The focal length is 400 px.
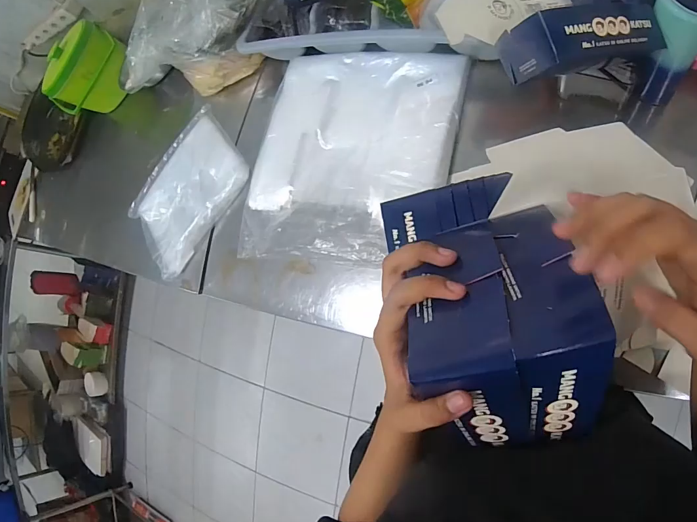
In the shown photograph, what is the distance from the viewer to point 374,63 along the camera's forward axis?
23.97 inches

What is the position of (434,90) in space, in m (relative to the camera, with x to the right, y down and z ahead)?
(0.116, -0.258, 0.557)

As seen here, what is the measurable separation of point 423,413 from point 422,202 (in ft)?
0.874

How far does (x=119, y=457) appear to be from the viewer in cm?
191.1

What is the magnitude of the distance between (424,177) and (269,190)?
261mm

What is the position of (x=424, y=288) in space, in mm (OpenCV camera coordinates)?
(44, 16, 230)

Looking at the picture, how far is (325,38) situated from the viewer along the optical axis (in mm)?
633

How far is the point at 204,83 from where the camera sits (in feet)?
2.426

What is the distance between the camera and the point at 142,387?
1.947 meters

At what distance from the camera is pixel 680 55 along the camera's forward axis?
332 mm

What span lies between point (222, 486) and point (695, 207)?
6.705ft

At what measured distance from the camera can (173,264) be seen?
722 mm

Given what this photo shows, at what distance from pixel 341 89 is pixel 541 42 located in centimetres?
36.7

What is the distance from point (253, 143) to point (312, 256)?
0.379 metres

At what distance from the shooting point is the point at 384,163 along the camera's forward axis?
0.572 m

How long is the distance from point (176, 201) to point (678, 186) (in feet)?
2.734

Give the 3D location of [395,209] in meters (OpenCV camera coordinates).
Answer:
(0.052, -0.057, 0.449)

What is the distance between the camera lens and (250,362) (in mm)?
1679
